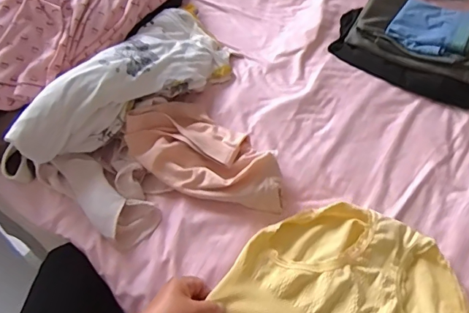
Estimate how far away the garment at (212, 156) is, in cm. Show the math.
Opposite edges: (127, 114), (282, 207)
Real span: about 28.9 cm
Span in the image = sqrt((282 - 127)^2 + (207 - 114)^2) = 181 px
Focal length: about 430 px
Distance = focal length * real span / span in the image = 430 * 28.9 / 181 = 68.7 cm
